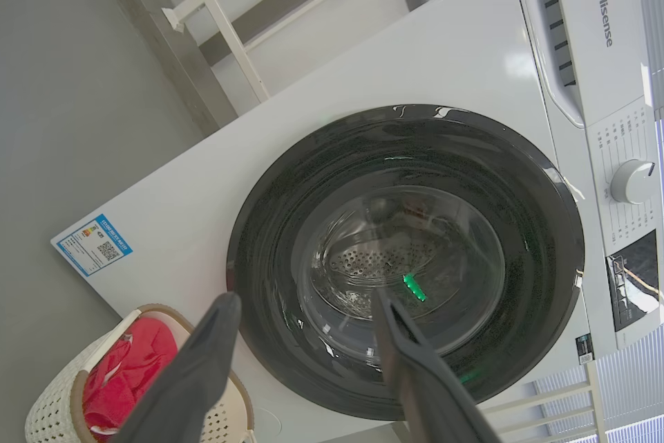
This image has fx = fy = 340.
In this image, the depth of the control dial is roughly 0.380 meters.
The control dial is approximately 0.057 meters in width.
Along the camera's viewing axis, the door is 0.416 meters out.
The Euclidean distance from the door to the control dial measures 0.399 meters.
